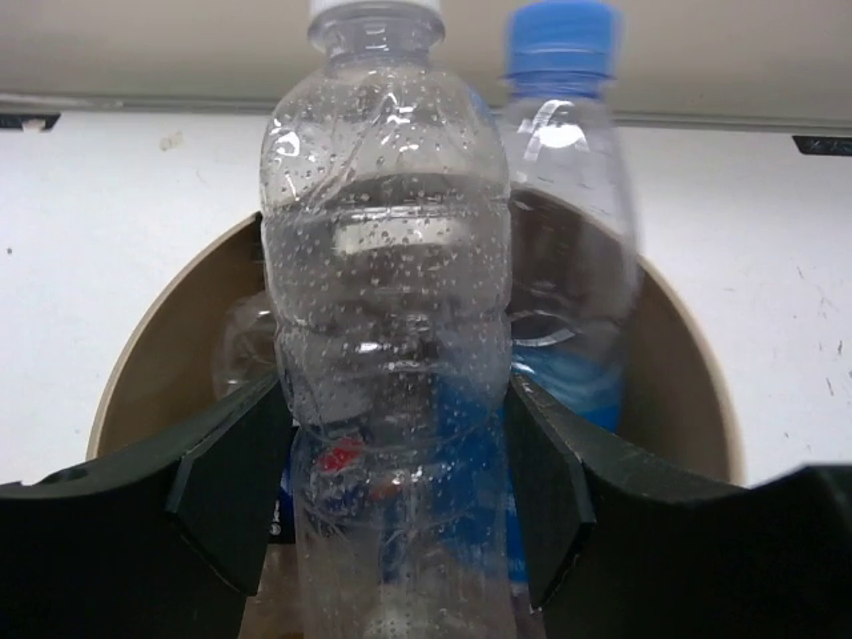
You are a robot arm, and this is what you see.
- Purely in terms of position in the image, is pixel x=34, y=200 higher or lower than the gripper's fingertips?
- higher
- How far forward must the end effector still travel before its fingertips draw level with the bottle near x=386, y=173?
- approx. 0.8 in
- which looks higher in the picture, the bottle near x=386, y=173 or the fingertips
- the bottle near x=386, y=173
